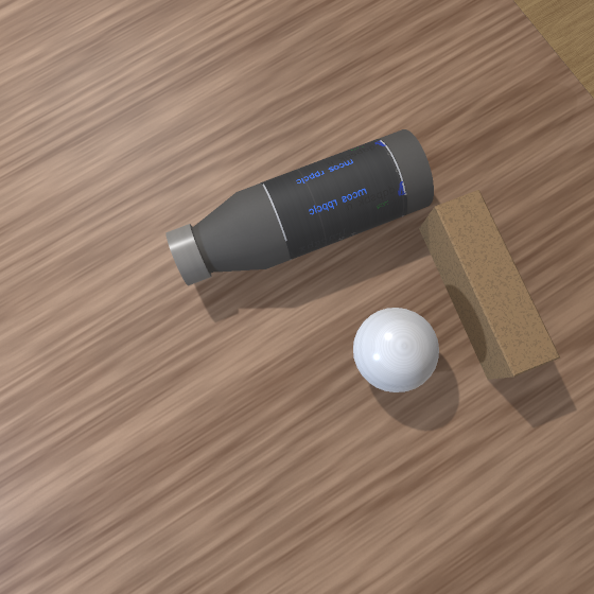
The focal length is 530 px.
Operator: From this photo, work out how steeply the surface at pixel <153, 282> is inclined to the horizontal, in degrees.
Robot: 0 degrees
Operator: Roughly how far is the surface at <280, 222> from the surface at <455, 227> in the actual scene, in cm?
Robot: 8.7 cm
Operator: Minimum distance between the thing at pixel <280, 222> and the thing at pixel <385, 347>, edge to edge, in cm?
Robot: 4.3 cm
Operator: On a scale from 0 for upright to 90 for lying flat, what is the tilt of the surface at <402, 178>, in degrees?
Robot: 65 degrees
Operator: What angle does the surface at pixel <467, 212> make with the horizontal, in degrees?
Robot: 0 degrees
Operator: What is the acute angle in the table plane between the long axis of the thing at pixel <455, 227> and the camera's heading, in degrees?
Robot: 19 degrees
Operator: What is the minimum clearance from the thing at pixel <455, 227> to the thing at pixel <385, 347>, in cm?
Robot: 2.3 cm
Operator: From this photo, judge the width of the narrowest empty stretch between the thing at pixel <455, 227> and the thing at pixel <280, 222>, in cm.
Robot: 0.6 cm
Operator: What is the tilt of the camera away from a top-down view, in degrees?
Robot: 11 degrees
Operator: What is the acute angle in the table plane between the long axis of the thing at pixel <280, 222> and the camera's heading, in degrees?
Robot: 70 degrees
